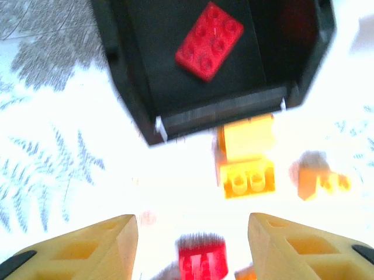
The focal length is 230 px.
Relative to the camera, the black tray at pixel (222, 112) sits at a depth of 160 mm.
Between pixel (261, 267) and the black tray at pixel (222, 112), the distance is 103 mm.
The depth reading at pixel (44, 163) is 205 mm.
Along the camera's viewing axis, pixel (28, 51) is 189 mm out.
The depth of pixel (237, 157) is 197 mm.
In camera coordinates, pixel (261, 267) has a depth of 79 mm.
